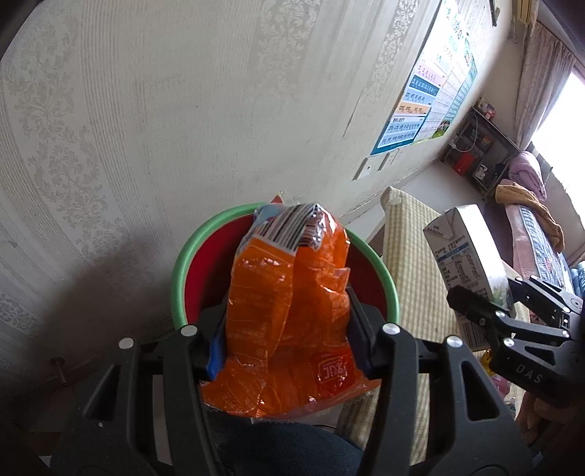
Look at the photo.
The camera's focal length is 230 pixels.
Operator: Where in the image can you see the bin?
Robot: <182, 264>
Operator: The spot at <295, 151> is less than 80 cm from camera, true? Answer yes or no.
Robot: Yes
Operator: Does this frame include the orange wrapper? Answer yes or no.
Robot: Yes
